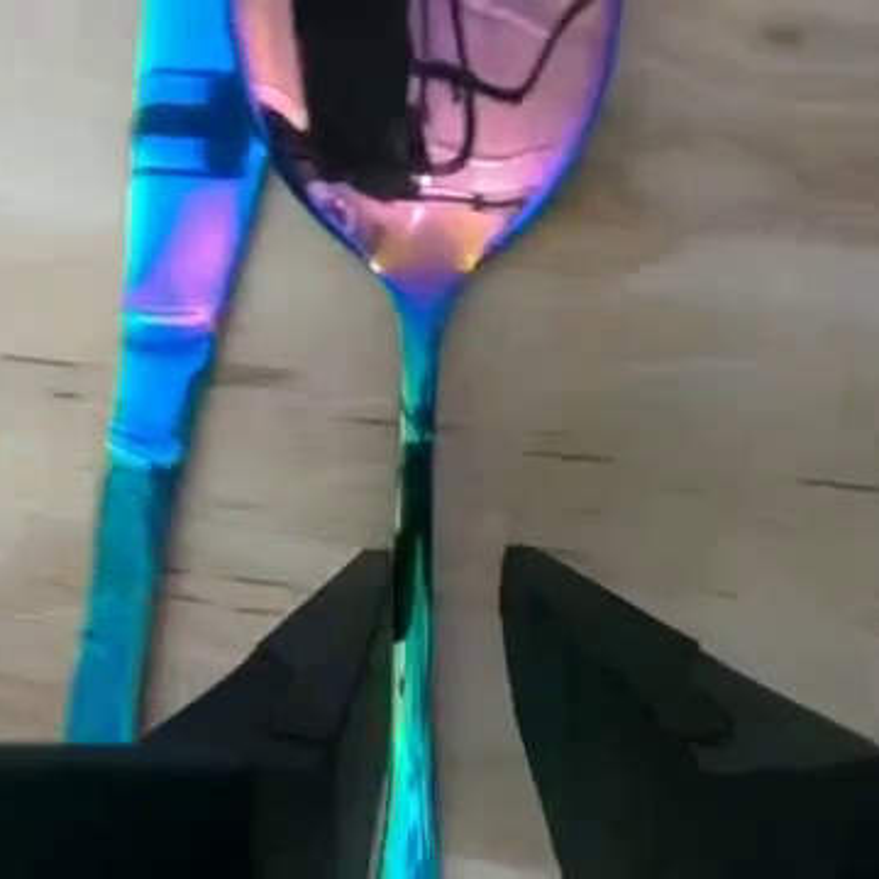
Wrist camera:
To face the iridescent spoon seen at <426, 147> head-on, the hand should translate 0.2 in left and 2.2 in up.
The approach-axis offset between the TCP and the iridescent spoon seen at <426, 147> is 0.2 in.
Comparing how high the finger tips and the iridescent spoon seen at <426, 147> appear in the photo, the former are lower.
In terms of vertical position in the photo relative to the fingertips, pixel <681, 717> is further down.
